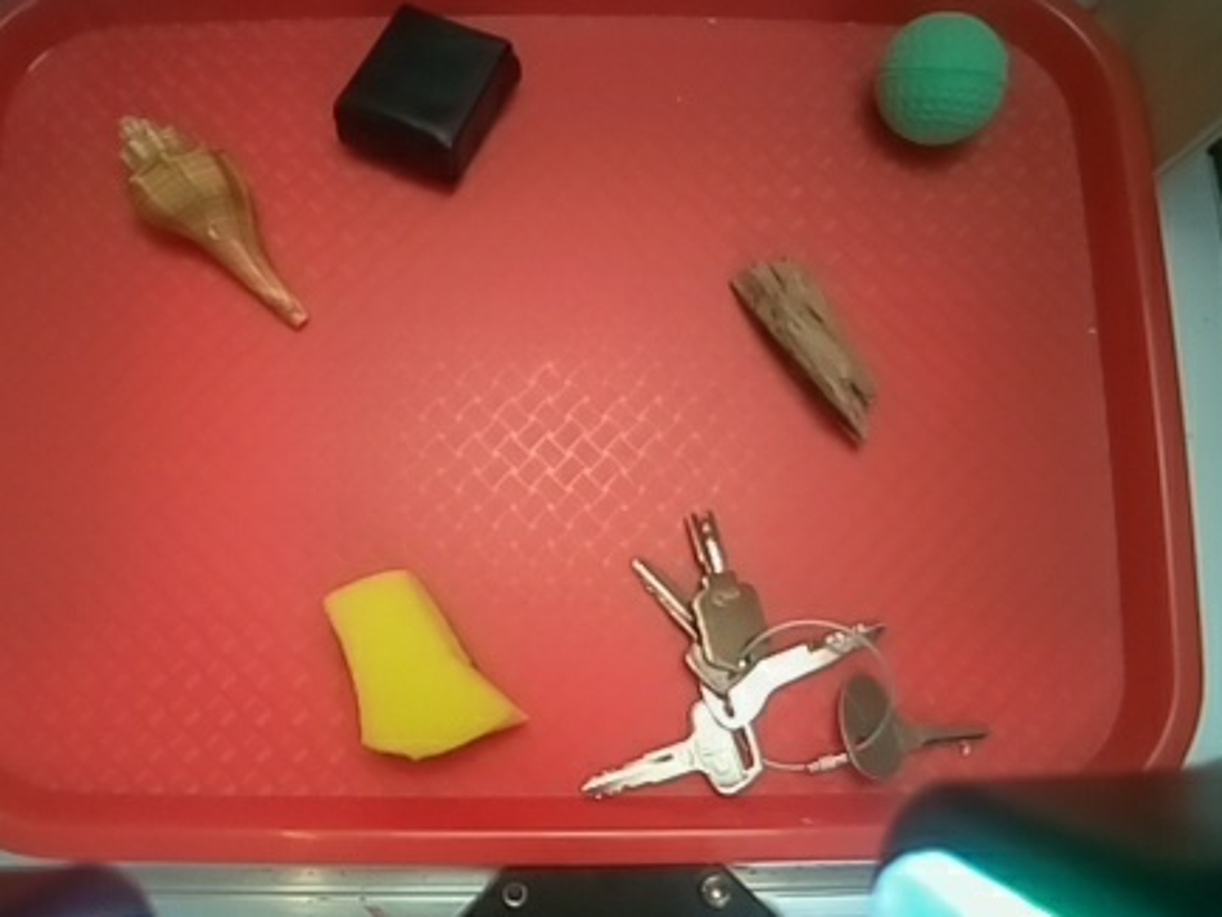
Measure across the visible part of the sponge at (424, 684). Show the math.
Real size ≈ 5.4 cm
Edges: (380, 573), (452, 752)
Size in the image = sqrt((452 - 380)^2 + (752 - 573)^2) = 193 px
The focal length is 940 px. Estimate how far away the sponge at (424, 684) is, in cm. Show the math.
Depth = focal length * real size / size in the image = 940 * 5.4 / 193 = 26.3 cm
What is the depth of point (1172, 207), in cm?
31.5
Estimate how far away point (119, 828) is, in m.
0.269
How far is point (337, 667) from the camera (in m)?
0.289
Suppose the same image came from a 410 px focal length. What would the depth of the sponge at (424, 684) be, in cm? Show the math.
Depth = focal length * real size / size in the image = 410 * 5.4 / 193 = 11.5 cm
